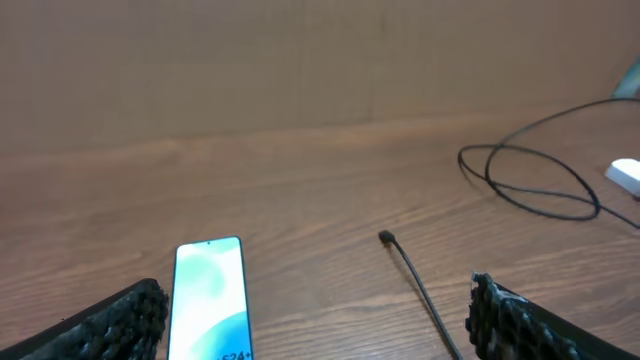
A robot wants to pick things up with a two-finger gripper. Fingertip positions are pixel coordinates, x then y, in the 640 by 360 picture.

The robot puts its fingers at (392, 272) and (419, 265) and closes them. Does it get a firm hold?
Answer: Yes

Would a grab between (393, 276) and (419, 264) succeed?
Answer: Yes

